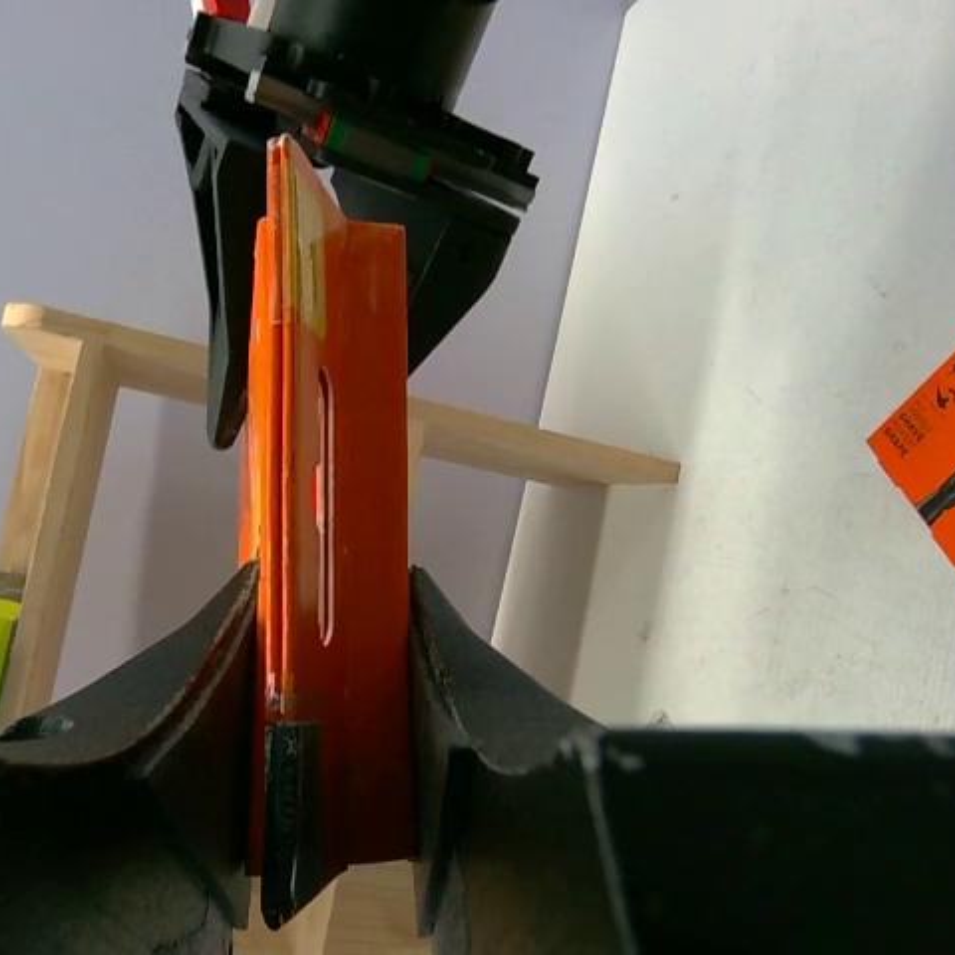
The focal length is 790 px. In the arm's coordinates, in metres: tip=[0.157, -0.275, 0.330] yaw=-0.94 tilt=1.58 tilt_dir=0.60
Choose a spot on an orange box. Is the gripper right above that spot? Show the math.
Orange box: pixel (944, 446)
Where the gripper would land: right of the image
Offset right in the image ≈ -0.033 m
Offset up in the image ≈ 0.164 m
Image right, in the arm's axes = (cos(yaw), sin(yaw)) = (cos(-0.94), sin(-0.94)) = (0.590, -0.808)
Image up, in the arm's axes = (-sin(yaw), cos(yaw)) = (0.808, 0.590)
Move = offset right × image right + offset up × image up = -0.033 × (0.590, -0.808) + 0.164 × (0.808, 0.590) = (0.113, 0.123) m
Goal = tip + move = (0.157, -0.275) + (0.113, 0.123) = (0.270, -0.152) m
Length of the move = √(0.113² + 0.123²) = 0.167 m
Lined up (within 0.02 m)? 0.167 ≥ 0.02, so no
